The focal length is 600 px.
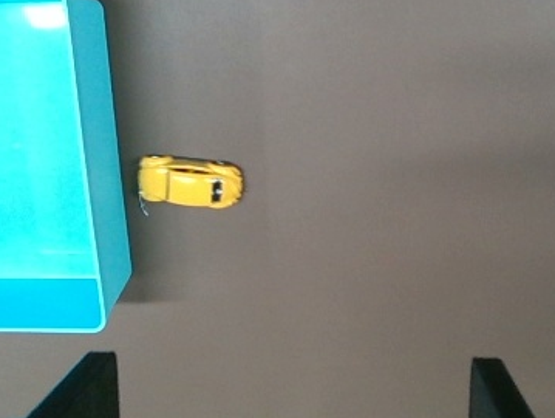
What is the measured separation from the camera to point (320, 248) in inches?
25.76

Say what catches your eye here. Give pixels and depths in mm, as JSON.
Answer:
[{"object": "yellow beetle car", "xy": [190, 185], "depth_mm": 621}]

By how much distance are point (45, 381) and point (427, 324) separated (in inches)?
17.70

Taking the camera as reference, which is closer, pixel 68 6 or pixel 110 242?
pixel 68 6

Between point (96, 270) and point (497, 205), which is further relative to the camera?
point (497, 205)

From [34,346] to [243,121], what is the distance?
1.191ft

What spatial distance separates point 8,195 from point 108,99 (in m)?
0.167

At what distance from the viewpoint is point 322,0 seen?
575 millimetres

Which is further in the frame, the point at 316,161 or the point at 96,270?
the point at 316,161

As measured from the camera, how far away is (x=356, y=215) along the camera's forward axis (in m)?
0.639

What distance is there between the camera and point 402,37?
1.892 feet

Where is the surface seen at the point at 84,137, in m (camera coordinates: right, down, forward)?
(-0.172, -0.065, 0.550)

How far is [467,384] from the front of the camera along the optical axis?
68.5 centimetres

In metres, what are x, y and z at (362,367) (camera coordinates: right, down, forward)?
(0.098, 0.180, 0.693)

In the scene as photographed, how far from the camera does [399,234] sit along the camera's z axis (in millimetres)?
639

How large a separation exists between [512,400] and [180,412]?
2.173 feet

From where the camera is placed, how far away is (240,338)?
0.698 m

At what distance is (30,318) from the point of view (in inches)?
24.73
